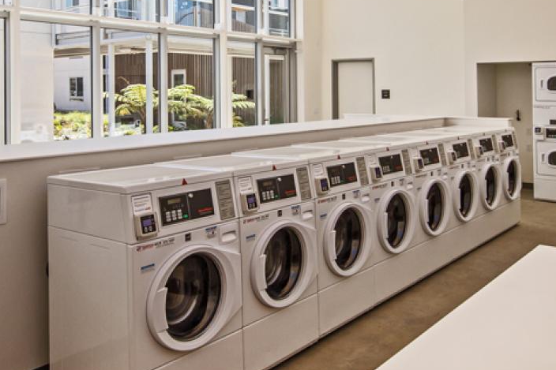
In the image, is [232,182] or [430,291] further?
[430,291]

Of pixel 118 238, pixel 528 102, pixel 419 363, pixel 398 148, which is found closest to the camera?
pixel 419 363

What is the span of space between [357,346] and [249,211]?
1136mm

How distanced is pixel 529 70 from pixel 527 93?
1.08 ft

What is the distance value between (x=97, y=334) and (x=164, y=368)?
0.31 metres

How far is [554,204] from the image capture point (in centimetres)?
695

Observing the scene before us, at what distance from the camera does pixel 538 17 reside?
6.97m

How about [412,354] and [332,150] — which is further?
[332,150]

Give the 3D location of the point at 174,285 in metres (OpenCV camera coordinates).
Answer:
(-0.45, 0.41, 2.55)

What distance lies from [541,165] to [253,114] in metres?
4.21

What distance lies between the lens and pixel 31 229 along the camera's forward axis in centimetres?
271

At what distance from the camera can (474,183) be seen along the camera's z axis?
4800mm

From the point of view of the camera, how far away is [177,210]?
237 cm

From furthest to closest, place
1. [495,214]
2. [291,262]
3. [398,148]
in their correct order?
[495,214] > [398,148] > [291,262]

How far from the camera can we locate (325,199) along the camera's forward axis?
125 inches

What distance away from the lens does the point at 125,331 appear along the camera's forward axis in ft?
7.53

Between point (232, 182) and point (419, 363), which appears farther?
point (232, 182)

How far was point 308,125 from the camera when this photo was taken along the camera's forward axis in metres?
4.84

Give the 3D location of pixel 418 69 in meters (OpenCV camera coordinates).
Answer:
(2.17, -1.80, 8.47)

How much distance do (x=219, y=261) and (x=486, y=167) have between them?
331 centimetres

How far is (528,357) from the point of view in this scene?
1112 millimetres

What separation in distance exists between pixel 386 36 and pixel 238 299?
7.02 m

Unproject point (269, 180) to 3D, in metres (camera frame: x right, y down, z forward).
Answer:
(-0.04, -0.04, 2.80)
